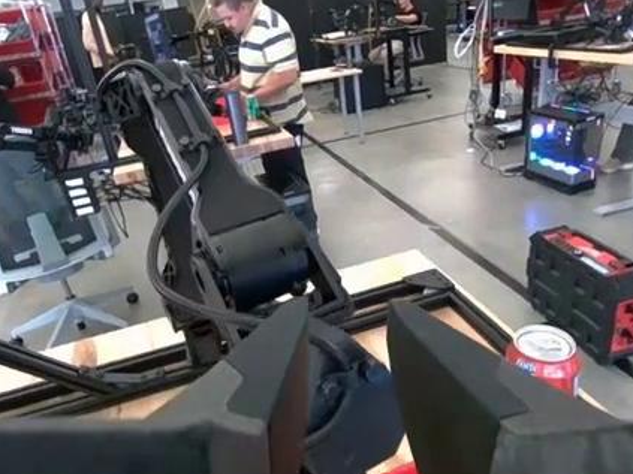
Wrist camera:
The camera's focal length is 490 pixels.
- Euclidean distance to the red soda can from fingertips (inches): 16.2
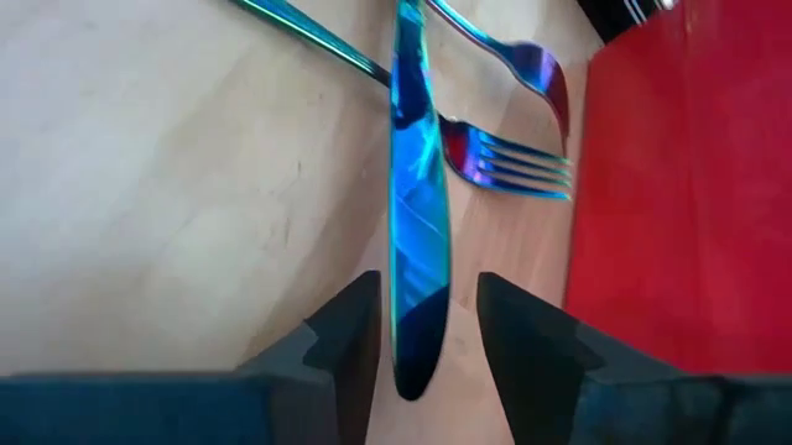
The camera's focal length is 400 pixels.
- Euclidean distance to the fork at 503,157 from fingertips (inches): 2.2
